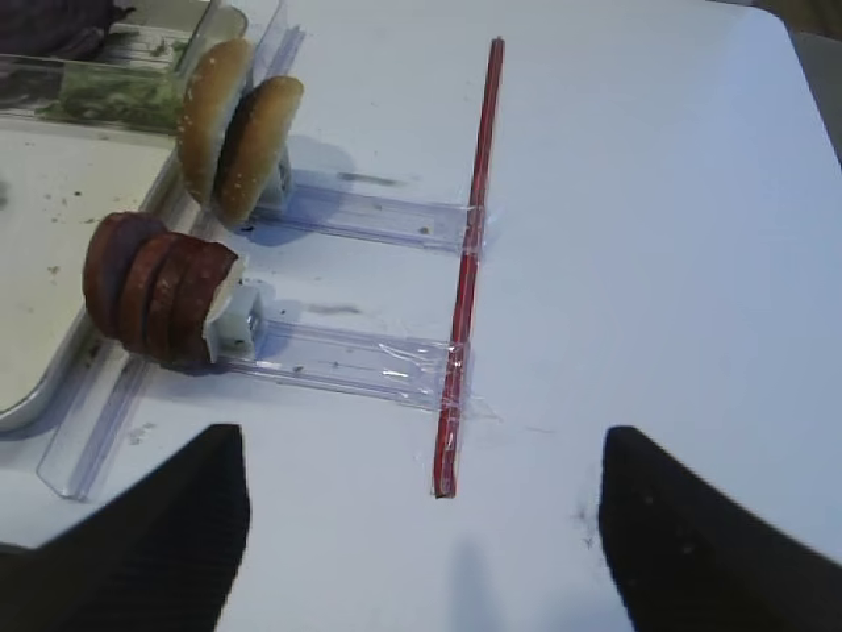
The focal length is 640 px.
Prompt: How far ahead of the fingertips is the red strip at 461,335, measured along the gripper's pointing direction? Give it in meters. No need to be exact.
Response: 0.24

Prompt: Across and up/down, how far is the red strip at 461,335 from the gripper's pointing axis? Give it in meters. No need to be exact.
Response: right 0.02, down 0.08

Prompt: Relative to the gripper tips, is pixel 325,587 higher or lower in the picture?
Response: lower

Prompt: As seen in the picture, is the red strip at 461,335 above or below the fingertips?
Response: above

